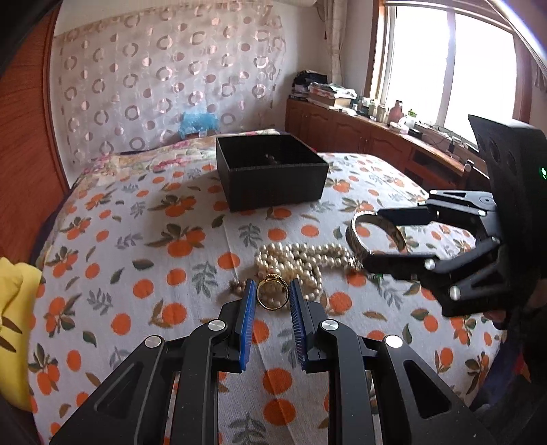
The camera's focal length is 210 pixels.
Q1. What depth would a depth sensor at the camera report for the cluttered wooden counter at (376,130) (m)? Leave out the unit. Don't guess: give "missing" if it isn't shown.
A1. 1.240

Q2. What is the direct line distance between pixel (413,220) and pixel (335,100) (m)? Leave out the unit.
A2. 1.787

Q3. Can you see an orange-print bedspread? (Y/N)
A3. Y

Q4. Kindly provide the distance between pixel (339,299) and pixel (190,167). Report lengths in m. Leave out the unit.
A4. 0.311

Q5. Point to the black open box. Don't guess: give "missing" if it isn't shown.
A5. (270,171)

